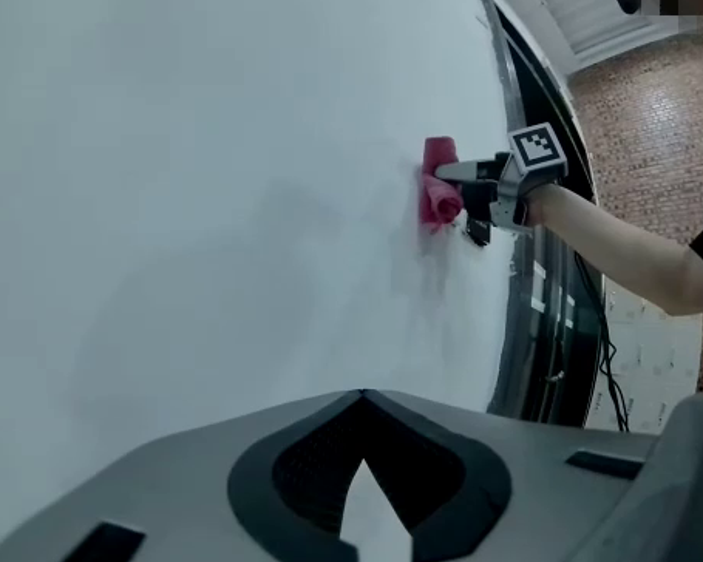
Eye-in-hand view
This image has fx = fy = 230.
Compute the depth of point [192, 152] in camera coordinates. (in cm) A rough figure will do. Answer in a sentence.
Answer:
I'd estimate 20cm.
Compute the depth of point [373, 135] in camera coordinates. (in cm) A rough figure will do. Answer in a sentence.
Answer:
I'd estimate 31cm.
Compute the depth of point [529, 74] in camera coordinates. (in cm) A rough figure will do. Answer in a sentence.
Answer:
I'd estimate 79cm.
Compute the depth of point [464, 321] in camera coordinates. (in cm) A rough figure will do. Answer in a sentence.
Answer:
I'd estimate 39cm.
